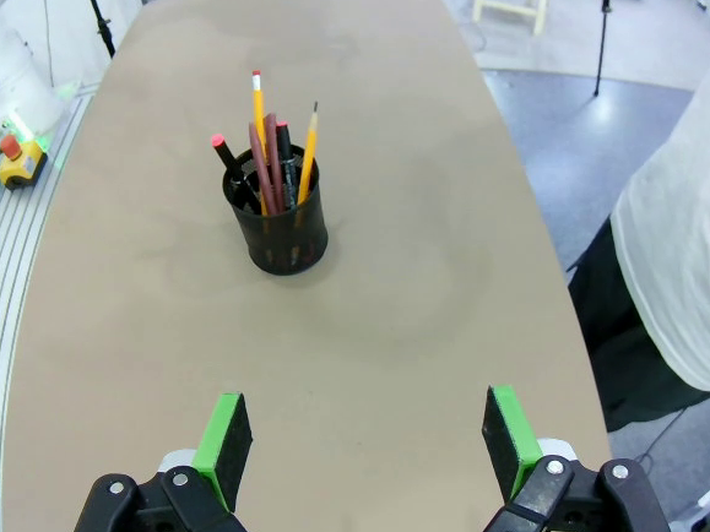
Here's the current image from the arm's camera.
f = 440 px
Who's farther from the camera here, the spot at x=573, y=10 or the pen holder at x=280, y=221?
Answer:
The spot at x=573, y=10 is the farther one.
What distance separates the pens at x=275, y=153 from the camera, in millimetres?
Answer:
That's 378 millimetres.
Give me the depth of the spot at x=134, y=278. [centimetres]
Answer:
Around 43.4 centimetres.
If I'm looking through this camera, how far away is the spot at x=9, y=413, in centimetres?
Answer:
The spot at x=9, y=413 sits about 35.6 centimetres away.
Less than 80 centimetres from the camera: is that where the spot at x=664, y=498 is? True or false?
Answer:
false
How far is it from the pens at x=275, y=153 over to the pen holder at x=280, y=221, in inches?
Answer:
It's about 2.5 inches.
